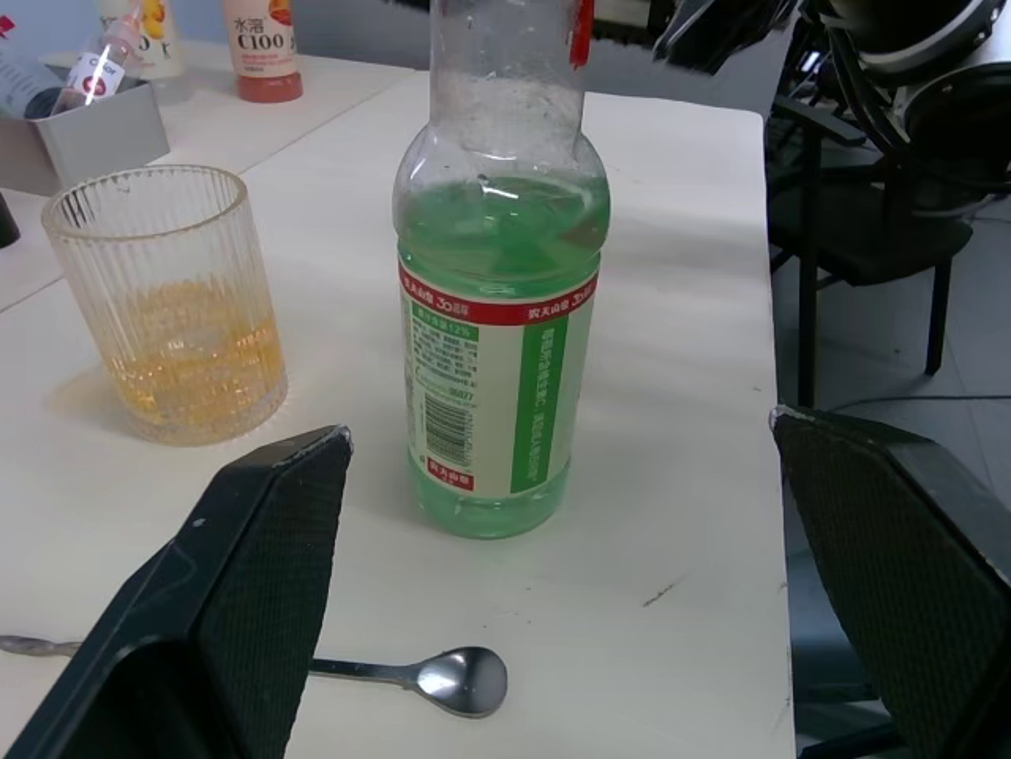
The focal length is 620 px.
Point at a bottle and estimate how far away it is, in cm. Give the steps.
Position in the image: (499, 193)
Opposite edges: (400, 268), (597, 268)
Span in the image = 597 - 400 = 197 px
Real span ~ 5.8 cm
Distance = focal length * real span / span in the image = 620 * 5.8 / 197 = 18.3 cm
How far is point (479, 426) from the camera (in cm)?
20.2
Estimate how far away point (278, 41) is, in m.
0.569
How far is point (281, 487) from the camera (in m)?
0.073
